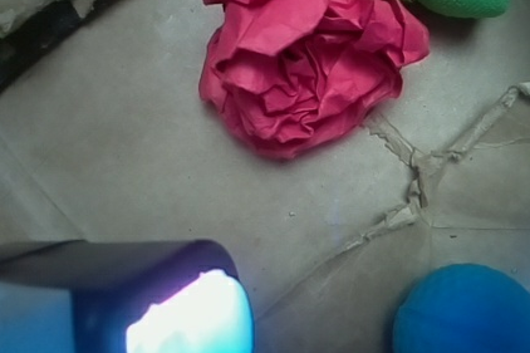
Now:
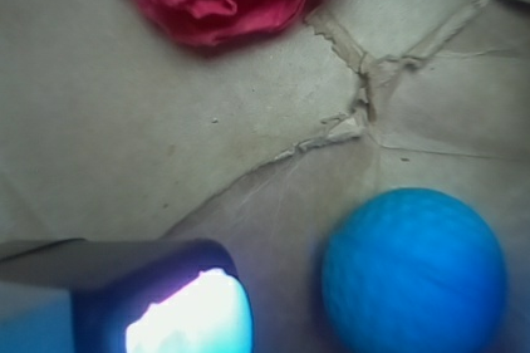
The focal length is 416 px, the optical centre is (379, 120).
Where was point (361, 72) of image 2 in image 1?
[411, 165]
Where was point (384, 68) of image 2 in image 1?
[432, 162]
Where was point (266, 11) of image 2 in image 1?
[333, 125]
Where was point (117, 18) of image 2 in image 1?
[207, 134]
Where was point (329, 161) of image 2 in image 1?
[390, 244]
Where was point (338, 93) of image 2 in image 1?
[393, 183]
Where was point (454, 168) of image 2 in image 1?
[496, 241]
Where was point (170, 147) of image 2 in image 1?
[256, 239]
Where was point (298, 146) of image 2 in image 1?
[365, 236]
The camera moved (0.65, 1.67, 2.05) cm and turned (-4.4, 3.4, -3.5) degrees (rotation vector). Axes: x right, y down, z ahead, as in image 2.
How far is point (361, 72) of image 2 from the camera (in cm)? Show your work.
Match in image 1: (411, 165)
Lens distortion: small
With the camera's turn undone = (411, 165) rotated by (4.4, -3.4, 3.5) degrees = (384, 134)
Disparity in y = 134 − 72 = 62 px
Pixels from centre = 134 − 120 = 14 px
Depth = (focal length × move down − pixels from centre × move ahead) / disparity = (416 × 1.67 − 14 × 2.05) / 62 = (694.72 − 28.7) / 62 = 666.02 / 62 = 10.7 cm
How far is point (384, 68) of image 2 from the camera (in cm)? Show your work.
Match in image 1: (432, 162)
Lens distortion: small
With the camera's turn undone = (432, 162) rotated by (4.4, -3.4, 3.5) degrees = (405, 132)
Disparity in y = 132 − 68 = 64 px
Pixels from centre = 132 − 120 = 12 px
Depth = (focal length × move down − pixels from centre × move ahead) / disparity = (416 × 1.67 − 12 × 2.05) / 64 = (694.72 − 24.6) / 64 = 670.12 / 64 = 10.5 cm
